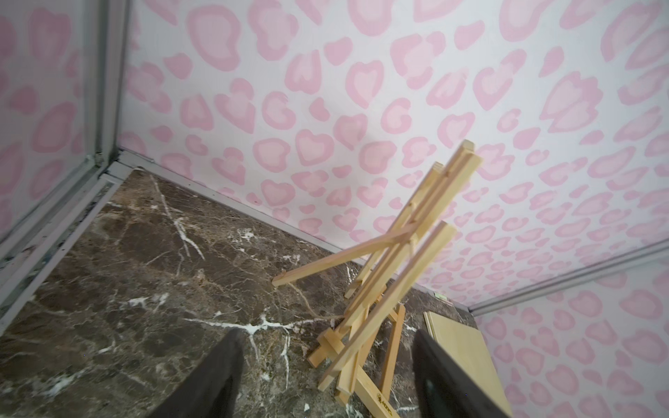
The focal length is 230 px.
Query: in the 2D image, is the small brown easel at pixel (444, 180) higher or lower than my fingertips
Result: Higher
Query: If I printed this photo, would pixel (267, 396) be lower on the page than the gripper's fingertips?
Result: Yes
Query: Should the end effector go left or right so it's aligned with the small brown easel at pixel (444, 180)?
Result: Right
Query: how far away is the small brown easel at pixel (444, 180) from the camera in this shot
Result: 26.5 cm
